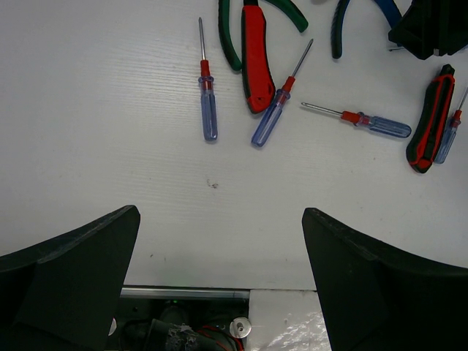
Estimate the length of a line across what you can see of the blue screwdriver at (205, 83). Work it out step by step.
True span ≈ 15.9 cm
Endpoints: (201, 20), (210, 141)
Span in pixels = sqrt((210 - 201)^2 + (141 - 20)^2) = 121 px
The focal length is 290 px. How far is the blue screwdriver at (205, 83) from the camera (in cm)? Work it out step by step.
Distance from the camera = focal length * true span / span in pixels = 290 * 15.9 / 121 = 38.1 cm
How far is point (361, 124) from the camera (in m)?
0.395
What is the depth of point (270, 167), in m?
0.386
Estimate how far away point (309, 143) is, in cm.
39.2
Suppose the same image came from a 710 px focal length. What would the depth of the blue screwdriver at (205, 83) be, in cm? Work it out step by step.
Distance from the camera = focal length * true span / span in pixels = 710 * 15.9 / 121 = 93.3 cm
